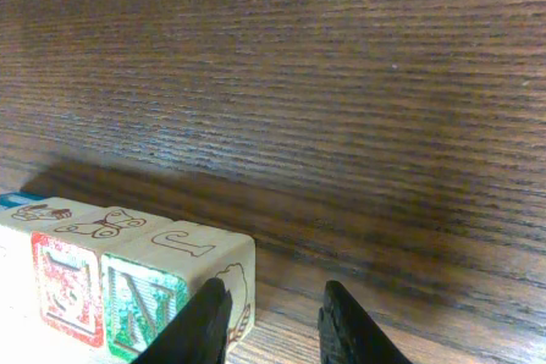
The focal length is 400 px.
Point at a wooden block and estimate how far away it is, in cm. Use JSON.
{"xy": [156, 269], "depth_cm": 9.4}
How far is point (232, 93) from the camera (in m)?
0.114
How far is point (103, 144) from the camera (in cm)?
14.2
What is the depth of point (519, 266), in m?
0.085
